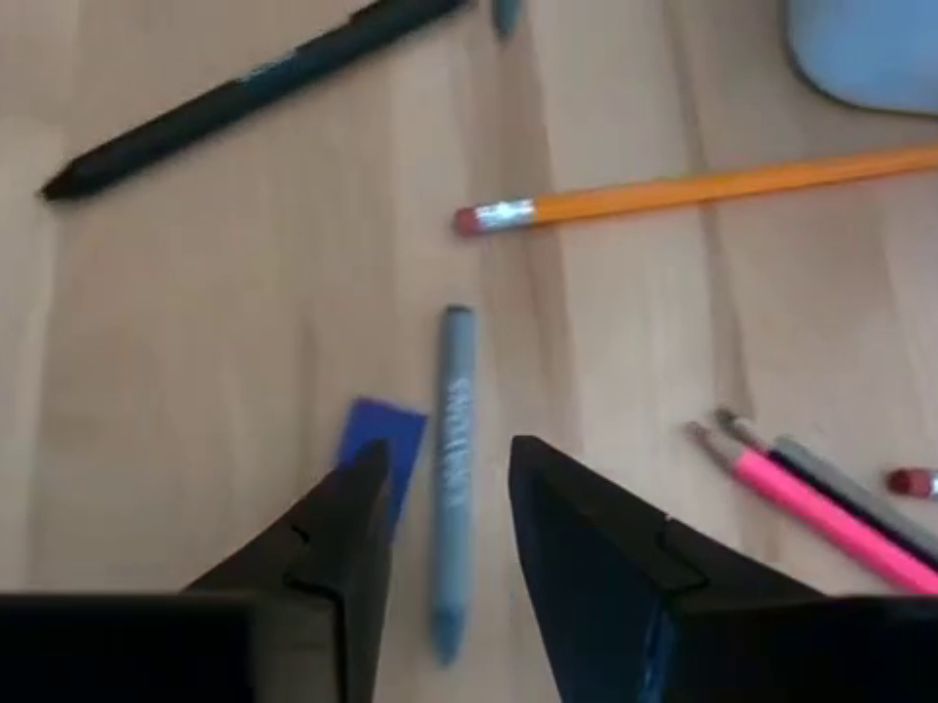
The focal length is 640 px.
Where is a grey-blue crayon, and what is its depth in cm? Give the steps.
Position in the image: (456, 373)
Edge pixels: (451, 663), (457, 307)
Apparent span = √((457 - 451)² + (663 - 307)²) = 356 px
Actual span ≈ 8.8 cm
Depth = focal length × actual span / apparent span = 640 × 8.8 / 356 = 15.8 cm
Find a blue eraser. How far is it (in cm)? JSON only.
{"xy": [378, 420], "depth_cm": 16.2}
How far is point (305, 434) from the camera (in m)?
0.163
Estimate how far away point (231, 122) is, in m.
0.184
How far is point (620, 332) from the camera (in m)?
0.172
